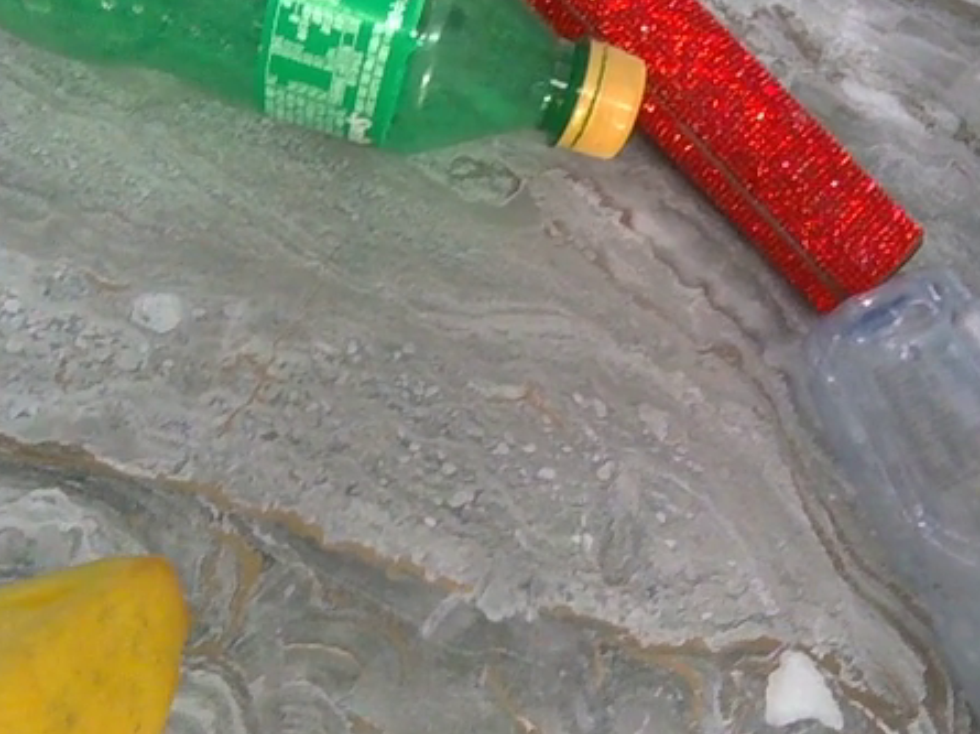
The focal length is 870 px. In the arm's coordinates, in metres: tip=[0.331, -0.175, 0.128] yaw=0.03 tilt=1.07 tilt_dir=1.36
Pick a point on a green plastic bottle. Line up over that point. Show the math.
Green plastic bottle: pixel (320, 1)
Spot straight below the gripper: (406, 709)
Gap right in the picture ≈ -0.047 m
Gap up in the picture ≈ 0.134 m
Picture right, in the arm's axes = (cos(yaw), sin(yaw)) = (cos(0.03), sin(0.03)) = (1.000, 0.030)
Picture up, in the arm's axes = (-sin(yaw), cos(yaw)) = (-0.030, 1.000)
Move = gap right × picture right + gap up × picture up = -0.047 × (1.000, 0.030) + 0.134 × (-0.030, 1.000) = (-0.051, 0.133) m
Target = tip + move = (0.331, -0.175) + (-0.051, 0.133) = (0.280, -0.042) m
Distance to move = √((-0.051)² + 0.133²) = 0.142 m
Lined up before the move (within 0.02 m)? 0.142 ≥ 0.02, so no
